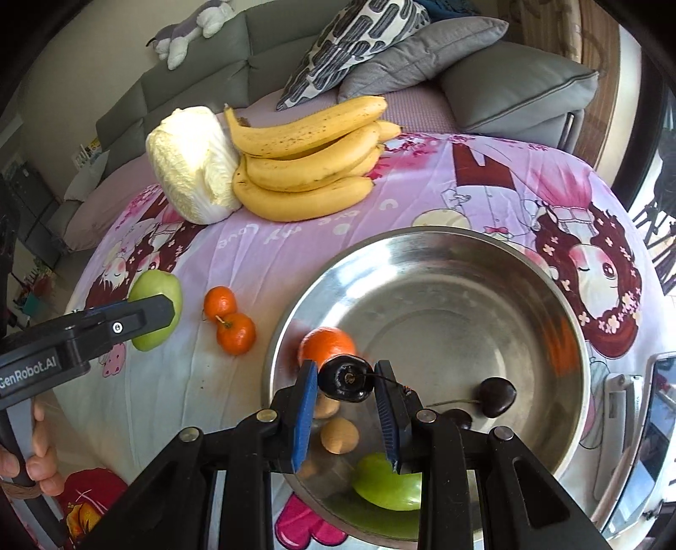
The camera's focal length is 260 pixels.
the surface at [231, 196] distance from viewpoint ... 11.6 inches
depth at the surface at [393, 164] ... 12.1 inches
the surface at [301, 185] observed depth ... 10.0 inches
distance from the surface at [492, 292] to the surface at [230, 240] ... 11.3 inches
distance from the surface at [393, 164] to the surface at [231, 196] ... 8.5 inches
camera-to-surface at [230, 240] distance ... 11.4 inches
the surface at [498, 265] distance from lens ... 7.2 inches
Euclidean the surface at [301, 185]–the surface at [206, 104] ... 43.2 inches
